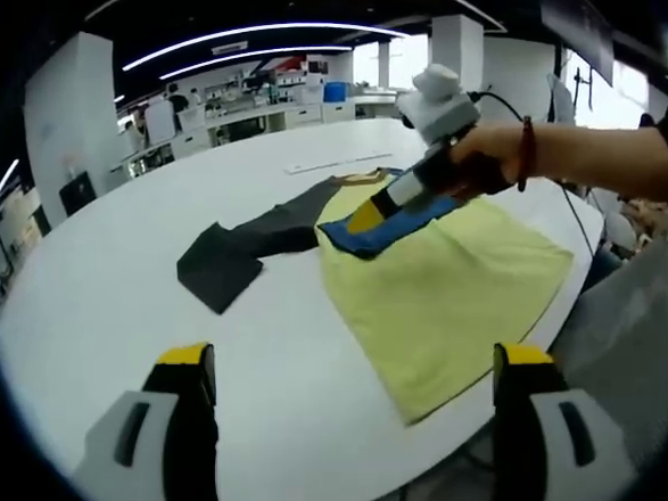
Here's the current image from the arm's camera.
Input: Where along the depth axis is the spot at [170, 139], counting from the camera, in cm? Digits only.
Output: 172.4
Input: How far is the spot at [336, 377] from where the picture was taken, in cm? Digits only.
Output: 19.0
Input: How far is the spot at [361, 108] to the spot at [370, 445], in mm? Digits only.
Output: 3712
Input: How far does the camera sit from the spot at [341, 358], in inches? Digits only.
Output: 8.1
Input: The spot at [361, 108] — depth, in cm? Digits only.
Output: 308.4
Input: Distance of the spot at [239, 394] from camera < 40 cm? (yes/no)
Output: Yes
